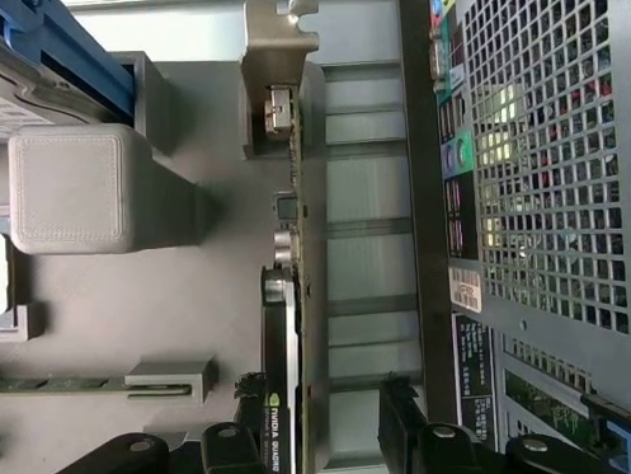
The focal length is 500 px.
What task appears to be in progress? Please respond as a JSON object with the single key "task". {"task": "positioning the gripper around an upright graphics card, apparently to grasp or place it"}
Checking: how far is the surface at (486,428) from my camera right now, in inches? 9.6 inches
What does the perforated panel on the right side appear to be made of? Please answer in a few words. Grey metal.
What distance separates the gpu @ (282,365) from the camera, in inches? 6.9 inches
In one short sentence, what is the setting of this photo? The setting is a plain grey surface holding assorted parts, beside a metal casing with a perforated panel.
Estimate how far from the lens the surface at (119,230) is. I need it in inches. 4.3 inches
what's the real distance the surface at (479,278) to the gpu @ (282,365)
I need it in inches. 3.5 inches
